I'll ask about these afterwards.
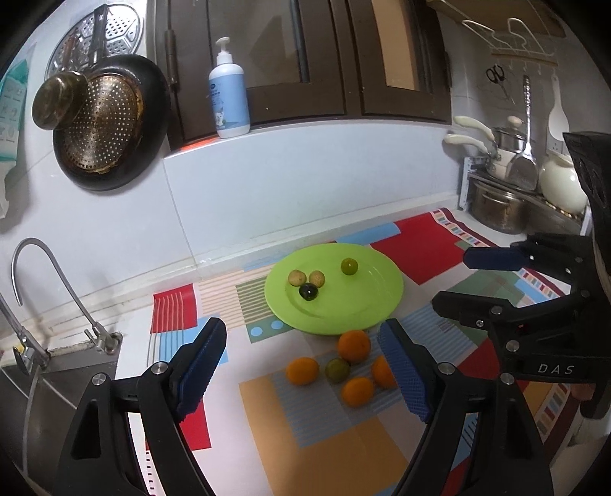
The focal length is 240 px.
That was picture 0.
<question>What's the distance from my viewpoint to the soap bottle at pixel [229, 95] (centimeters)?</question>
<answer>29.5 centimetres</answer>
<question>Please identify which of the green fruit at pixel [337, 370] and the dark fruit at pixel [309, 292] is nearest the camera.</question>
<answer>The green fruit</answer>
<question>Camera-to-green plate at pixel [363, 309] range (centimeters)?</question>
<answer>32.5 centimetres</answer>
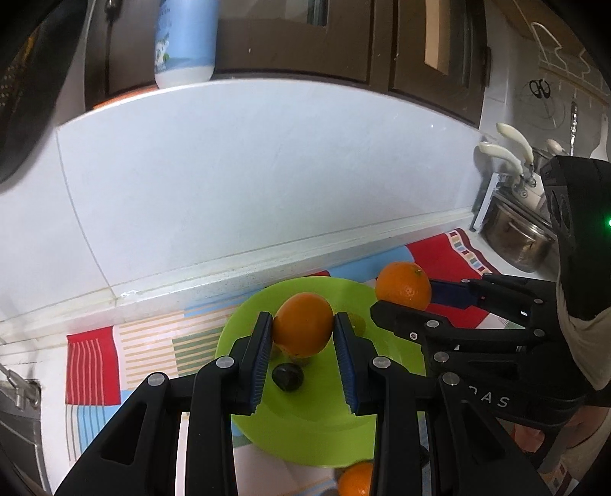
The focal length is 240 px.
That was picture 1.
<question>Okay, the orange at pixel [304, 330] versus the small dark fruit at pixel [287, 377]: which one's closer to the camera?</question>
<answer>The orange</answer>
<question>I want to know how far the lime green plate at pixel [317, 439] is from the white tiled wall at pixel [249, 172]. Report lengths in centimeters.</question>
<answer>25.0 centimetres</answer>
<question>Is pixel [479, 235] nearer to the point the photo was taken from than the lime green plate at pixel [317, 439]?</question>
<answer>No</answer>
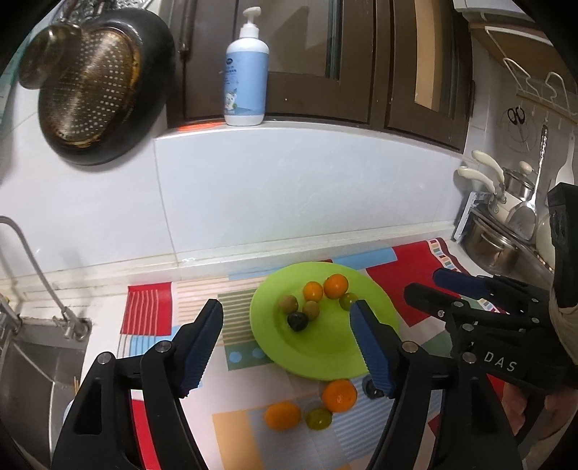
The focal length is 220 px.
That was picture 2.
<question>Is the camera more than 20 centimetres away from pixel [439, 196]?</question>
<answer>Yes</answer>
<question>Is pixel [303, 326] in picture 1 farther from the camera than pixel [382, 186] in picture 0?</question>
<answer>No</answer>
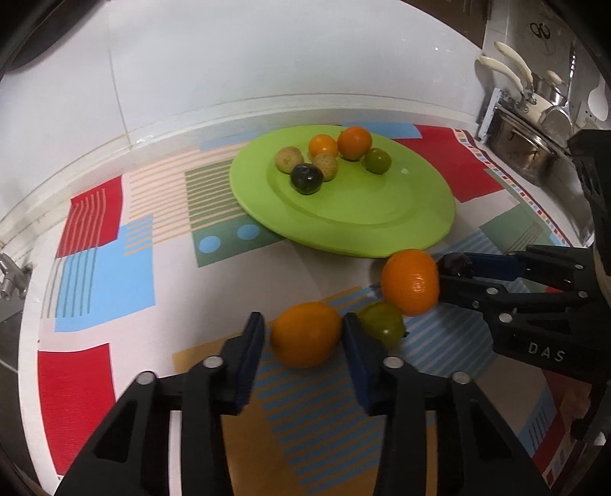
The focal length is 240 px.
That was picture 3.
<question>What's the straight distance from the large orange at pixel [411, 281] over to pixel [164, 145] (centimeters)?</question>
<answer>28.0 centimetres</answer>
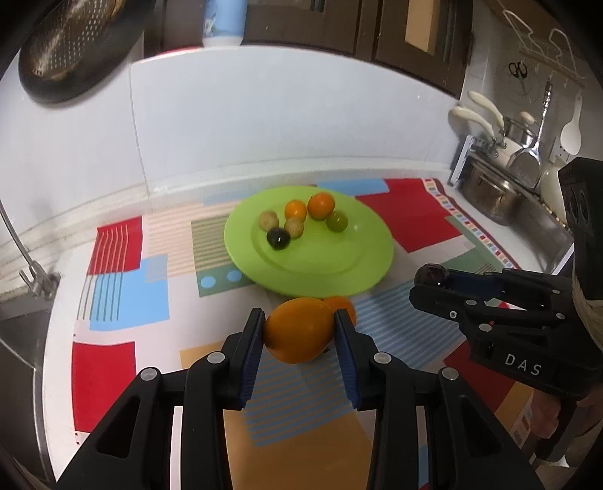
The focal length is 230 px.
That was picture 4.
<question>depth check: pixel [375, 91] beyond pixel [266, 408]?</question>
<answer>Yes</answer>
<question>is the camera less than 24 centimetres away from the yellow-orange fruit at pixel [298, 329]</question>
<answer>Yes</answer>
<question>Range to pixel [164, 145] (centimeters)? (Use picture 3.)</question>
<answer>21.4 centimetres</answer>
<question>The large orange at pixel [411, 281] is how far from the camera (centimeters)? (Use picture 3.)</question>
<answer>11.7 centimetres</answer>
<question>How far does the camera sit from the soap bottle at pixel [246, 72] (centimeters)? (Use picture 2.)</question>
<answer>22.1 centimetres</answer>
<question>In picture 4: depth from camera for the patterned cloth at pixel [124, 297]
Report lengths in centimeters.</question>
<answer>21.2 centimetres</answer>
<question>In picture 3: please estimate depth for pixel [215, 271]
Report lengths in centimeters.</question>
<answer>15.4 centimetres</answer>
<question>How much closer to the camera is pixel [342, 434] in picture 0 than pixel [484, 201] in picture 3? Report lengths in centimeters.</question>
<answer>5.1 centimetres</answer>
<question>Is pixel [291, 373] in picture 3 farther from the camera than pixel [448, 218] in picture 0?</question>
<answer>No</answer>
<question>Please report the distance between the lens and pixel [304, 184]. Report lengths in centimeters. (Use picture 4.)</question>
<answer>38.6 centimetres</answer>
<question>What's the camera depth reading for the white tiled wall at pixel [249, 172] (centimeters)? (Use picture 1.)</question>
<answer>21.2 centimetres</answer>
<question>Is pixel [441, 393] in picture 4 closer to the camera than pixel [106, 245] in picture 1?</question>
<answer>Yes</answer>
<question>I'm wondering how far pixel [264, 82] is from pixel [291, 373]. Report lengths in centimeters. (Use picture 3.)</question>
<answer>29.8 centimetres</answer>
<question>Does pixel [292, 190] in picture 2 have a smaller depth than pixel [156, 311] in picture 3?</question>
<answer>No</answer>
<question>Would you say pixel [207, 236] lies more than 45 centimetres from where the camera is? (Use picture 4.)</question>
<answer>No</answer>
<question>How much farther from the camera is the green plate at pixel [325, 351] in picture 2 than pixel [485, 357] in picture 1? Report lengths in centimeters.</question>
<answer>20.0 centimetres</answer>
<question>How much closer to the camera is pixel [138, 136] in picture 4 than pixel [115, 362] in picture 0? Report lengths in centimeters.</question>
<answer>5.1 centimetres</answer>
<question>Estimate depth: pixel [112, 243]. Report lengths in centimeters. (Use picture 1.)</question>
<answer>18.1 centimetres</answer>
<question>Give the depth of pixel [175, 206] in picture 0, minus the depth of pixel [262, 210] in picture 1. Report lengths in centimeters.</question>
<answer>10.2 centimetres</answer>
